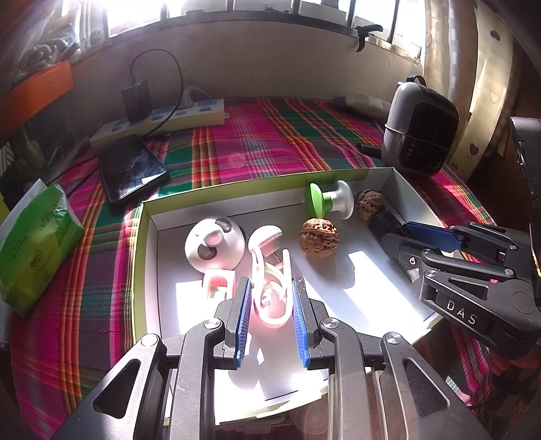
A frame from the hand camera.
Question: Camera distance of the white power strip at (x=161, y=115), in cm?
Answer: 27.1 cm.

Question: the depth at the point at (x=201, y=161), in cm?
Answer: 22.6 cm.

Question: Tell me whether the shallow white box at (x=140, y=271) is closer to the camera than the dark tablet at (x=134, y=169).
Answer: Yep.

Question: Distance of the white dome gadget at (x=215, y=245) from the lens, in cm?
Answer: 13.5 cm.

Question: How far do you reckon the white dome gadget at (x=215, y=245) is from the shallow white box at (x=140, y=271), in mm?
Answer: 52 mm.

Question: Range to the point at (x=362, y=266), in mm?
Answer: 154 mm.

